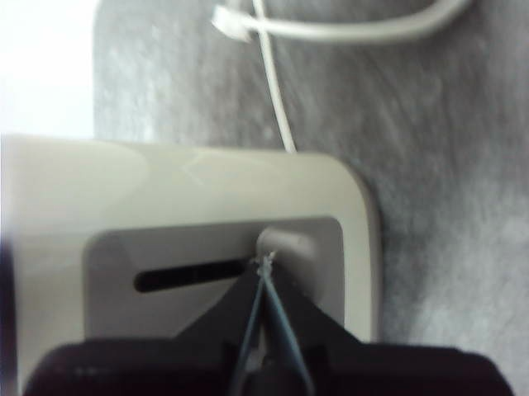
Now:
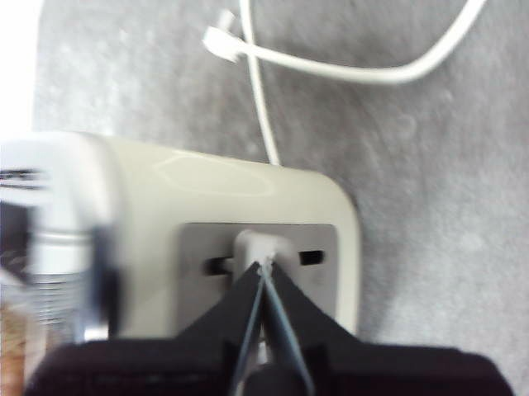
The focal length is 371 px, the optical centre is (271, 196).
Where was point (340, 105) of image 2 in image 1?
[355, 72]
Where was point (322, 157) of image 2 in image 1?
[337, 136]
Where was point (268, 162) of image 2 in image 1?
[282, 147]
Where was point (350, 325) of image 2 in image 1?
[365, 330]
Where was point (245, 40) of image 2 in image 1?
[254, 14]
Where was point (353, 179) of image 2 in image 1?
[372, 159]
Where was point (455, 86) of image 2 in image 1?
[488, 29]
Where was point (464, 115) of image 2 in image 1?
[502, 64]
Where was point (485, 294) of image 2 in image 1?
out of view
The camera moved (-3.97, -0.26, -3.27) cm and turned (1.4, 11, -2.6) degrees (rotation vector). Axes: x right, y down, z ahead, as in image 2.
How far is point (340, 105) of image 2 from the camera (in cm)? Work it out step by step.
Match in image 1: (355, 72)
Lens distortion: small
Without the rotation = (355, 72) rotated by (-1.4, -11, 2.6) degrees = (287, 87)
Shift in x = 287 − 340 = -53 px
Pixels from centre = 287 − 271 = 16 px
Depth = (focal length × move right − pixels from centre × move ahead) ÷ shift = (371 × (-3.97) − 16 × (-3.27)) ÷ (-53) = (-1472.87 − (-52.32)) ÷ (-53) = -1420.55 ÷ (-53) = 26.8 cm
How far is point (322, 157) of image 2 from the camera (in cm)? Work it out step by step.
Match in image 1: (337, 136)
Lens distortion: small
Without the rotation = (337, 136) rotated by (-1.4, -11, 2.6) degrees = (267, 148)
Shift in x = 267 − 322 = -55 px
Pixels from centre = 267 − 271 = -4 px
Depth = (focal length × move right − pixels from centre × move ahead) ÷ shift = (371 × (-3.97) − (-4) × (-3.27)) ÷ (-55) = (-1472.87 − 13.08) ÷ (-55) = -1485.95 ÷ (-55) = 27.0 cm
